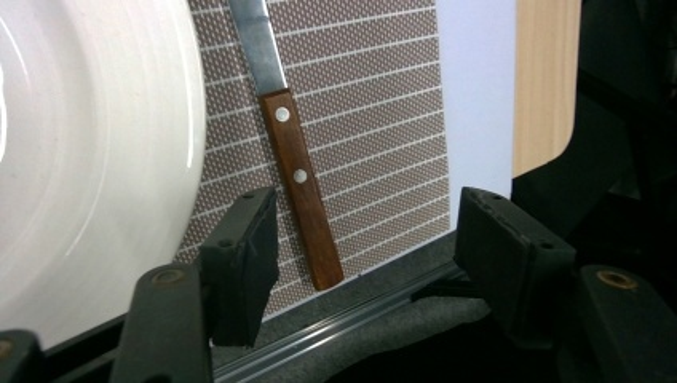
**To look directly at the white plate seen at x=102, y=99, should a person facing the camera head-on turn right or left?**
right

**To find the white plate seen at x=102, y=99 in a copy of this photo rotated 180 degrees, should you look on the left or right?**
right

